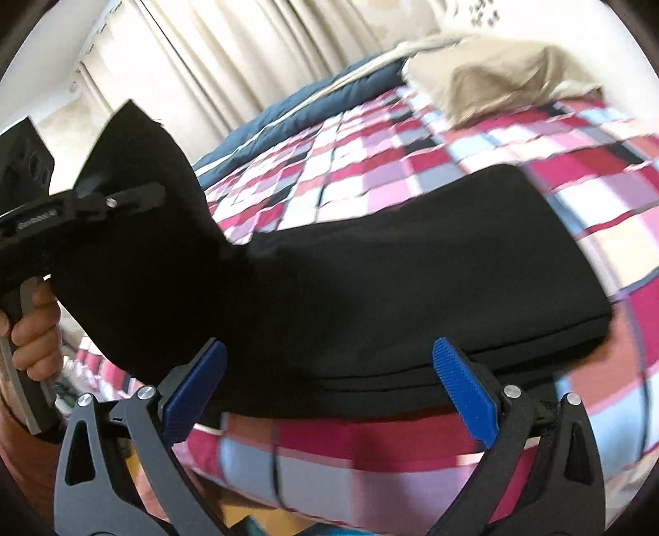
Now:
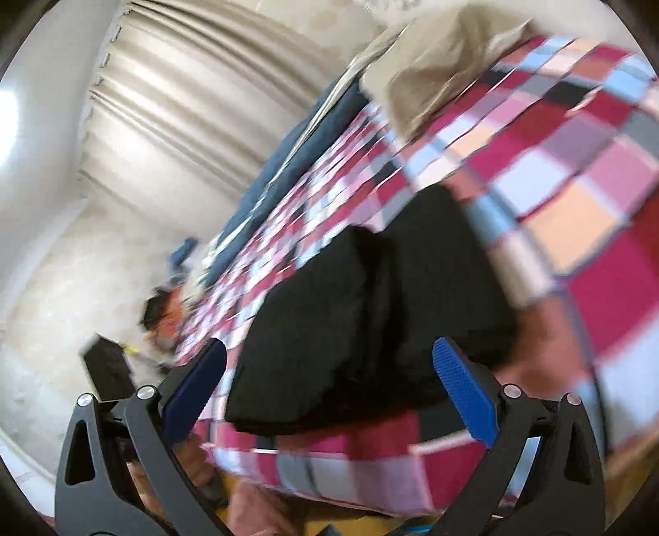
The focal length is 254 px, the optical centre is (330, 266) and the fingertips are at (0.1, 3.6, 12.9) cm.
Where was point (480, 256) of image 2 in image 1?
[570, 243]
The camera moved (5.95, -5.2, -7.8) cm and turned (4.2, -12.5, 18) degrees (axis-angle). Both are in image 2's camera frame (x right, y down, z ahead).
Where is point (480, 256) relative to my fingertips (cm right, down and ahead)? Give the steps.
Same point in image 1: (570, 243)
Lens distortion: too large to triangulate
Depth ≈ 15.6 cm
Right of the camera ≈ 10.6 cm
Down from the camera ≈ -0.7 cm
From the fingertips = (right, down, depth) − fingertips = (10.6, -0.7, 15.6) − (0.1, 3.6, 12.9) = (10.5, -4.3, 2.7) cm
Between the fingers? no
